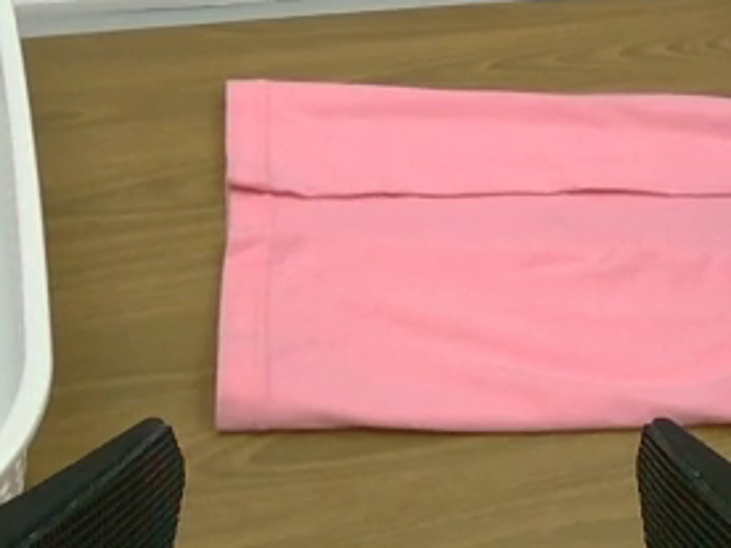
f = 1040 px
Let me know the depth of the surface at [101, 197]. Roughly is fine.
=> About 551 mm
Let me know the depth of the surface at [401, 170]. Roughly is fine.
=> About 578 mm
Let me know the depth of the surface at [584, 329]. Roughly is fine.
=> About 515 mm
